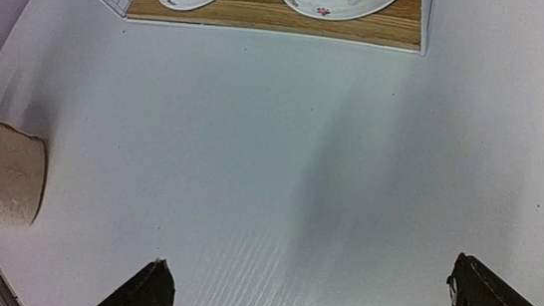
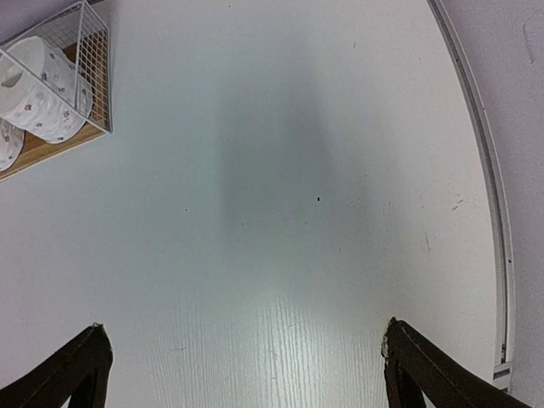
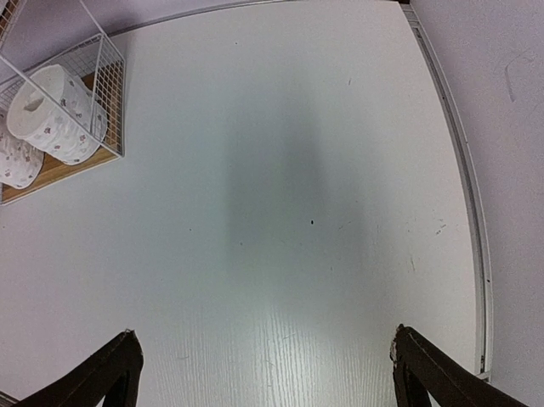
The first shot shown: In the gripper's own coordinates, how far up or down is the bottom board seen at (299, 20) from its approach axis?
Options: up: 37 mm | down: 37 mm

up: 37 mm

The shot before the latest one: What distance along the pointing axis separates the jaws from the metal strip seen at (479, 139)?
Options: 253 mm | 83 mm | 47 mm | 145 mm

253 mm

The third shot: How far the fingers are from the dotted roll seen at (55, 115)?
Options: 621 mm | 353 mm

353 mm

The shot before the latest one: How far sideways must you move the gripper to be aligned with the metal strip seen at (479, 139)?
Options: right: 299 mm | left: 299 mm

right: 299 mm

